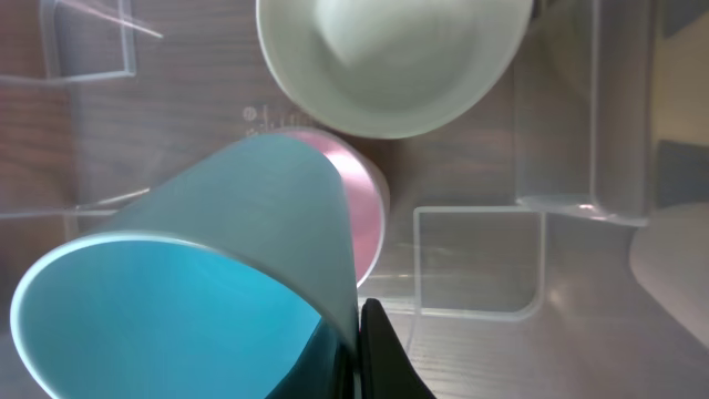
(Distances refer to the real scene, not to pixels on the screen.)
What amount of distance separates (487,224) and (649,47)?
128 mm

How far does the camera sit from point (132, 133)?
270 mm

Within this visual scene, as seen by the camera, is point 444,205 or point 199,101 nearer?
point 444,205

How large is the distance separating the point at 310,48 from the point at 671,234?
0.743 ft

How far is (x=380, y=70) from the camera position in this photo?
21.6 centimetres

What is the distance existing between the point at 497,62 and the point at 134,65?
251 mm

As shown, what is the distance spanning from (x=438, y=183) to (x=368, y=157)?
0.047m

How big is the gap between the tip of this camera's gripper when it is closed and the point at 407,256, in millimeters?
144

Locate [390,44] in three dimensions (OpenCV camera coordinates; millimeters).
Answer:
(23, -91, 212)

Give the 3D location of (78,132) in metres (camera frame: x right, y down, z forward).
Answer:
(-0.217, -0.052, 0.282)

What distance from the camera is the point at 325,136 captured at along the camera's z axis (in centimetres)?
22.5

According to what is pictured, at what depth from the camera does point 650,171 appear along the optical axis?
0.198m

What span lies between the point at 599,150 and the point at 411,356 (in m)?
0.172

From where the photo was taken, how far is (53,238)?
0.300m

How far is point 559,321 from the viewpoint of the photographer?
0.713 ft

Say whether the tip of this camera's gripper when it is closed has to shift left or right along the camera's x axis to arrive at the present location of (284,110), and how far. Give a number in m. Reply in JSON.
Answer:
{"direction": "left", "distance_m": 0.044}

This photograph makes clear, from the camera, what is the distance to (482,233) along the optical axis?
0.222 meters

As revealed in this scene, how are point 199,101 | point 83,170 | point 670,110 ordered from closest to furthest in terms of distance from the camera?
point 670,110
point 199,101
point 83,170

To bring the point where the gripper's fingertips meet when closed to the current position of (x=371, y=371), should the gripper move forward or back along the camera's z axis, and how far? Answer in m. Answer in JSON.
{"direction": "back", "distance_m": 0.036}

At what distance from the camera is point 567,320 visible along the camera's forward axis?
8.51 inches

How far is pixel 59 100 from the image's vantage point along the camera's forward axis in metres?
0.283

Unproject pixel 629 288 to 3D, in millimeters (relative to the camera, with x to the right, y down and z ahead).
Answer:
(162, 53, 207)

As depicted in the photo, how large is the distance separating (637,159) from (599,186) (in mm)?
24

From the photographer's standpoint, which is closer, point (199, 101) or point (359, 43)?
point (359, 43)

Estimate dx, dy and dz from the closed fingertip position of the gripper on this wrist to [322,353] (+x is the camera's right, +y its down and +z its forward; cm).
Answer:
(-0.5, -0.7, -3.0)

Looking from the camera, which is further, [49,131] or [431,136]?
[49,131]

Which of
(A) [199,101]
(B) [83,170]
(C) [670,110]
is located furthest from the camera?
(B) [83,170]
